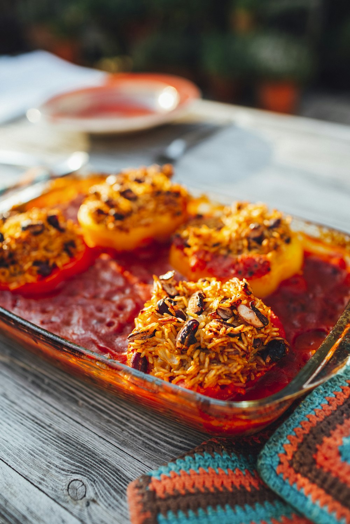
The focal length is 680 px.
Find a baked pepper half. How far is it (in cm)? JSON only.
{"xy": [206, 336], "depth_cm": 41.4}
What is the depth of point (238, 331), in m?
0.41
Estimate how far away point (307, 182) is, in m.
0.69
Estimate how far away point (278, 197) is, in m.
0.67
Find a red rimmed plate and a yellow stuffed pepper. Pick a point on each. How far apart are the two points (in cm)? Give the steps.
Red rimmed plate: pixel (121, 104), depth ≈ 87.7 cm
Yellow stuffed pepper: pixel (239, 247), depth ≈ 49.4 cm
Gap in the image plane ≈ 22.4 cm
Depth gap = 87.7 − 49.4 = 38.3 cm
Straight-line distance = √(gap in the image plane² + depth gap²) = √(22.4² + 38.3²) = 44.4 cm
